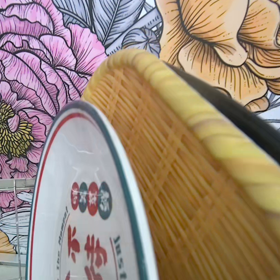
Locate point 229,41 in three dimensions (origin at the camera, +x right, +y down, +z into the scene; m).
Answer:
(0.108, -0.113, 0.342)

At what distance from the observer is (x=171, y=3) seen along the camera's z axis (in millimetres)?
305

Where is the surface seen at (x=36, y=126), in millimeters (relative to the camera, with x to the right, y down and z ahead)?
(-159, -19, 338)

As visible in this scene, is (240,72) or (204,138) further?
(240,72)

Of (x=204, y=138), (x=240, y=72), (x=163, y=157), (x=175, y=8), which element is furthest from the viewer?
(x=240, y=72)

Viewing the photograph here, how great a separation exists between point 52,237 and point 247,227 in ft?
0.446

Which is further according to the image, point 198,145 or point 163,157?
point 163,157

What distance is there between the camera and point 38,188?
0.172 metres

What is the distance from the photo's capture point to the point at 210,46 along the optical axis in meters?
0.339

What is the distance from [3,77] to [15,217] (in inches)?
9.37

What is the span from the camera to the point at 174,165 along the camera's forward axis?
106mm

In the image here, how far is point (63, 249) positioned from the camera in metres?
0.145

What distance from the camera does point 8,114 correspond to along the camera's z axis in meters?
0.321

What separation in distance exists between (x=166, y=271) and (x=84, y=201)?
5.4 cm

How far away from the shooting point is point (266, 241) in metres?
0.071

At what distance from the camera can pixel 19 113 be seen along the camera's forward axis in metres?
0.323

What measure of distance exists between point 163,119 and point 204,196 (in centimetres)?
3.8
